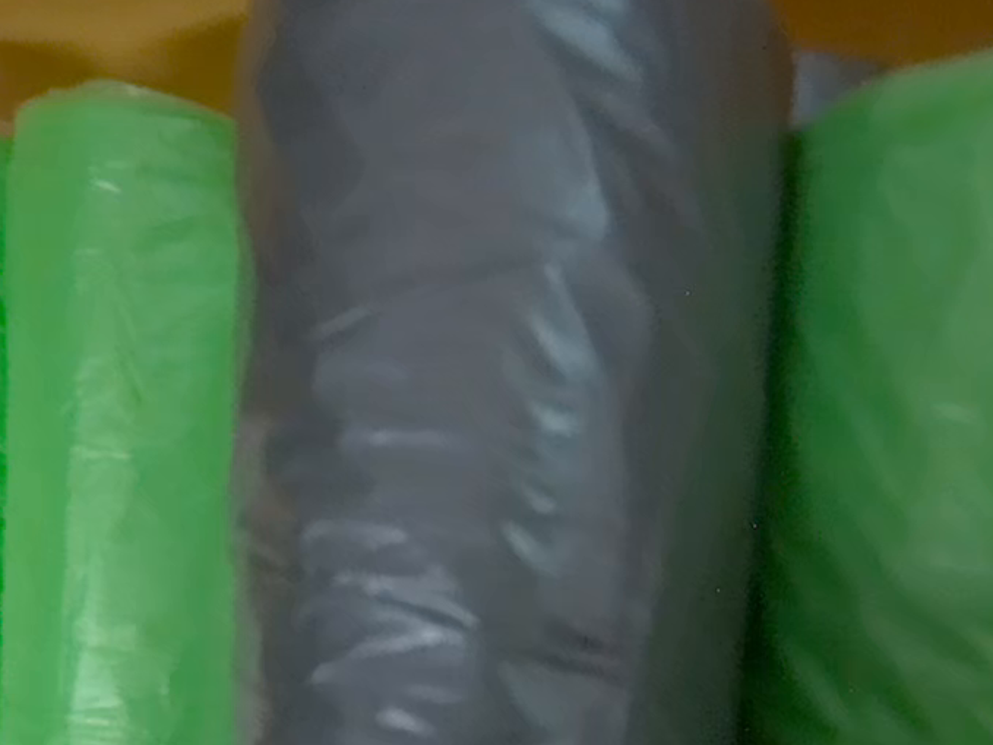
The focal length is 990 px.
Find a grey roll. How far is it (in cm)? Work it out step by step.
Location: (515, 94)
Opposite edges: (260, 646), (739, 658)
Size in the image = √((739 − 260)² + (658 − 646)²) = 479 px
True size ≈ 3.7 cm
Depth = focal length × true size ÷ size in the image = 990 × 3.7 ÷ 479 = 7.6 cm
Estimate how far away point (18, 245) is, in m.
0.139
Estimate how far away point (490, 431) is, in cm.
7.1
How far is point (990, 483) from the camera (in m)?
0.067
